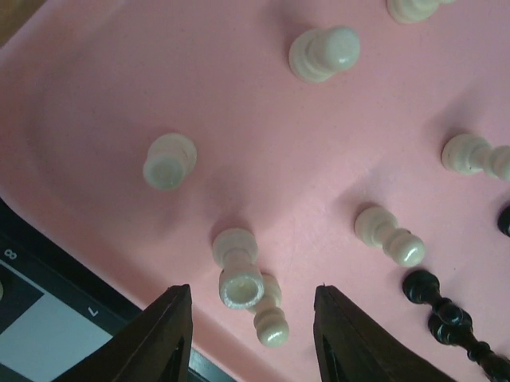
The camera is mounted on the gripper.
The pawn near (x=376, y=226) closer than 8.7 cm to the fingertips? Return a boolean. True
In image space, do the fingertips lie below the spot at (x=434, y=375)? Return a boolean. False.
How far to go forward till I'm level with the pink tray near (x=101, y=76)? 3.1 cm.
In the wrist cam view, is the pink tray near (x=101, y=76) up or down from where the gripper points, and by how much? Up 6.4 cm.
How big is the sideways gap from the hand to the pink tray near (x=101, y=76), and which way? Left 4.8 cm.
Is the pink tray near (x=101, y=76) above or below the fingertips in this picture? Above.
